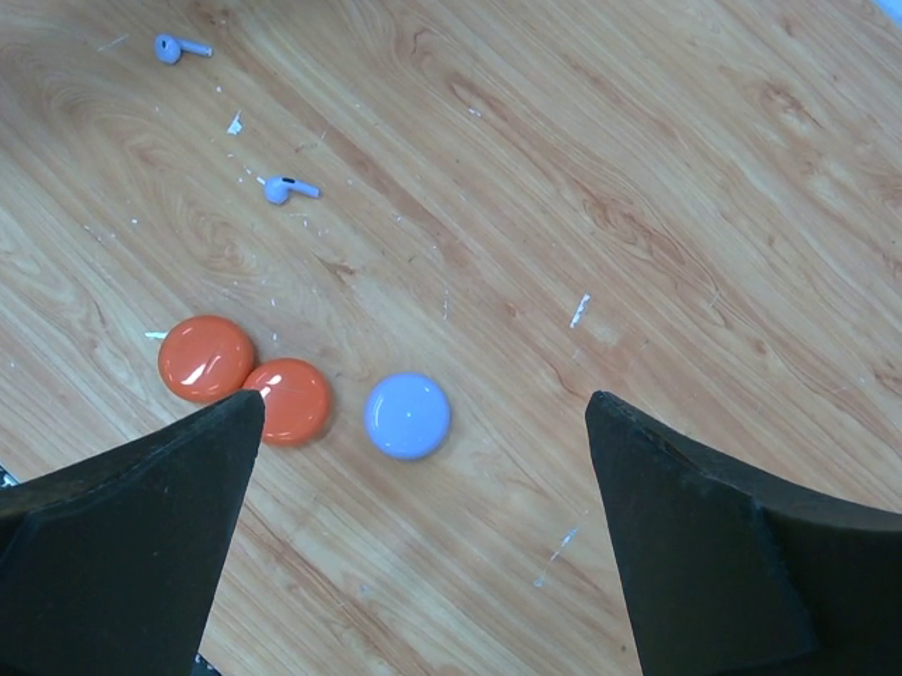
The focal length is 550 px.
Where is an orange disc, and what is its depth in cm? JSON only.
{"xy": [205, 362], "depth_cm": 29.5}
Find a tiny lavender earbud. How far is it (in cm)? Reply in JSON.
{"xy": [167, 45], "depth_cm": 34.2}
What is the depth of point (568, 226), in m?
0.38
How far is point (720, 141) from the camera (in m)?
0.41
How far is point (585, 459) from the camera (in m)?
0.34
